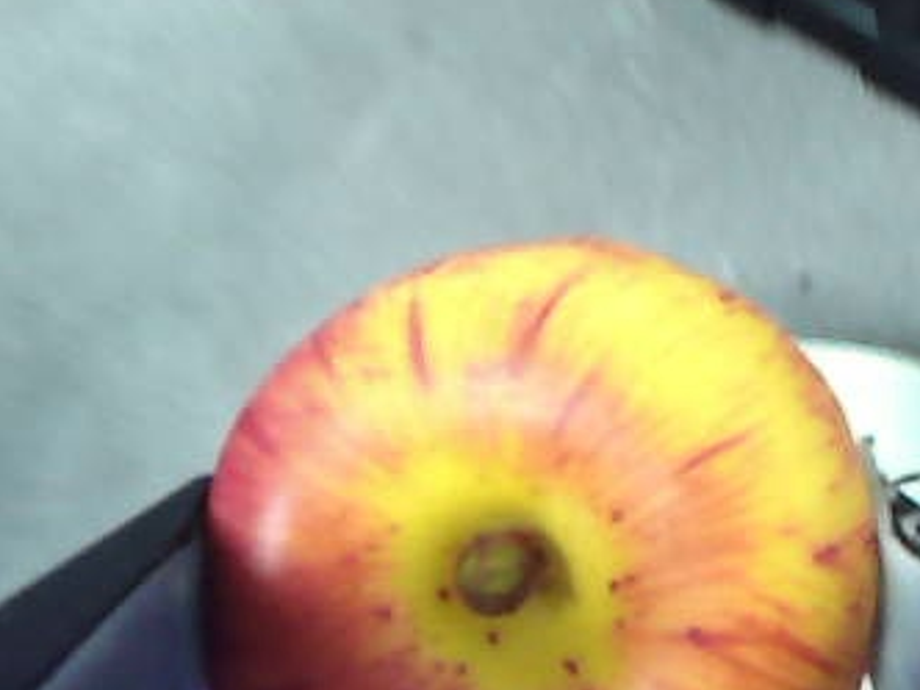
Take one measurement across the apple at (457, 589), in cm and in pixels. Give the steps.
Real size ≈ 6.2 cm
Edges: (209, 609), (877, 557)
Size in the image = √((877 − 209)² + (609 − 557)²) = 670 px
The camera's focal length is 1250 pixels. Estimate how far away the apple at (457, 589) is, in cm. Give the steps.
Distance from the camera = focal length × real size ÷ size in the image = 1250 × 6.2 ÷ 670 = 11.6 cm
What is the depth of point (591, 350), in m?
0.114
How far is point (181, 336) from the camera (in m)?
0.370
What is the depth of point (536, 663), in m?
0.110
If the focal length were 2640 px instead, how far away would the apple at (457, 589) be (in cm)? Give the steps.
Distance from the camera = focal length × real size ÷ size in the image = 2640 × 6.2 ÷ 670 = 24.4 cm
